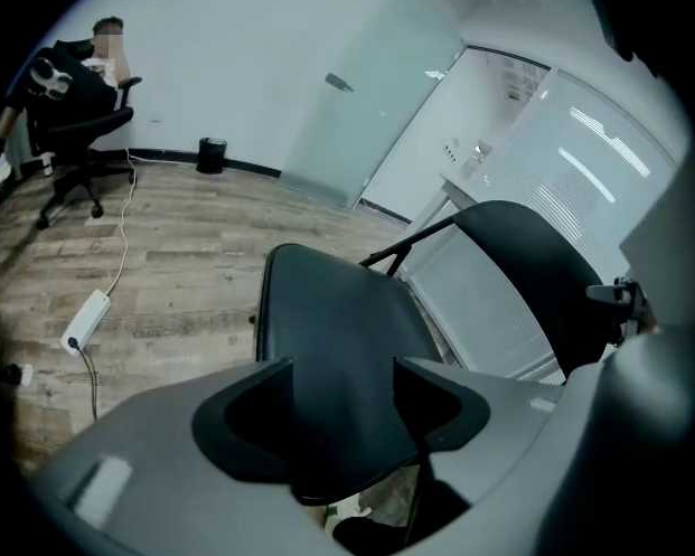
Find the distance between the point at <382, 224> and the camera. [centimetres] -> The depth is 220.0 cm.
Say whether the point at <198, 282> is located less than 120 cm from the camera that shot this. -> Yes.
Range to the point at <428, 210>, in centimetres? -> The point at <428, 210> sits about 72.3 cm away.
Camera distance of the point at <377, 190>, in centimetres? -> Close to 223.0 cm.
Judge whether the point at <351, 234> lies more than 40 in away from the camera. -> Yes.
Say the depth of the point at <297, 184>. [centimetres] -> Roughly 144.9 cm.
